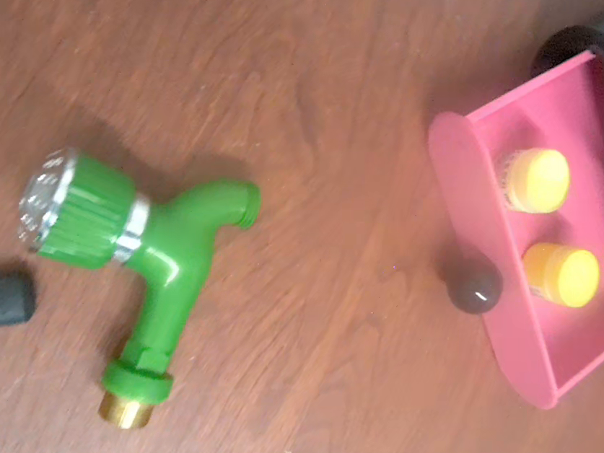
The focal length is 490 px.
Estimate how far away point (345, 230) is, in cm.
25.8
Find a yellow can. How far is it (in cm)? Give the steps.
Location: (560, 270)
Edges: (554, 302), (565, 246)
Size in the image = √((565 - 554)² + (302 - 246)²) = 57 px
Actual size ≈ 3.2 cm
Distance = focal length · actual size / size in the image = 490 · 3.2 / 57 = 27.5 cm
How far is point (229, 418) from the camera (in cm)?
23.7
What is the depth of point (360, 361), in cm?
27.2
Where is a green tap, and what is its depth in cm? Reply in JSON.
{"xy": [88, 222], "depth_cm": 16.8}
